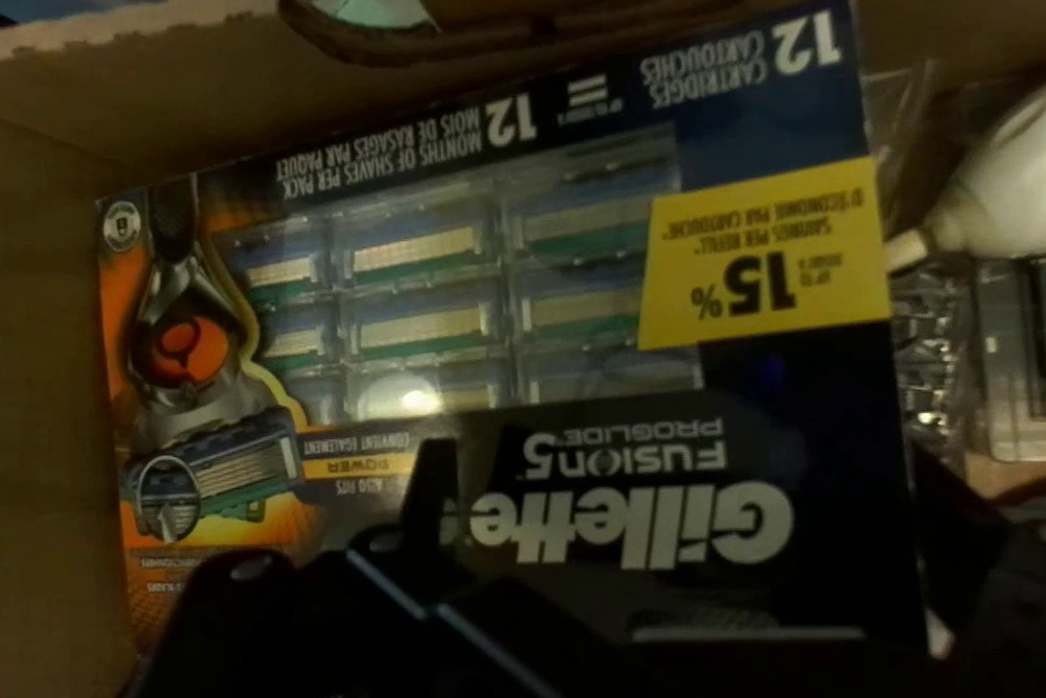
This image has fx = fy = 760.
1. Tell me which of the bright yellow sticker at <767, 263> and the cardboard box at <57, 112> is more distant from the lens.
The cardboard box.
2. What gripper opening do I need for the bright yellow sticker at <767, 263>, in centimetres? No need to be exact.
Roughly 3 centimetres.
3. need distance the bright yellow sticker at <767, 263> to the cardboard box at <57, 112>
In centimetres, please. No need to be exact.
Roughly 17 centimetres.
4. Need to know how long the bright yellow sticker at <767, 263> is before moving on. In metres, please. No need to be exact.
Roughly 0.04 metres.
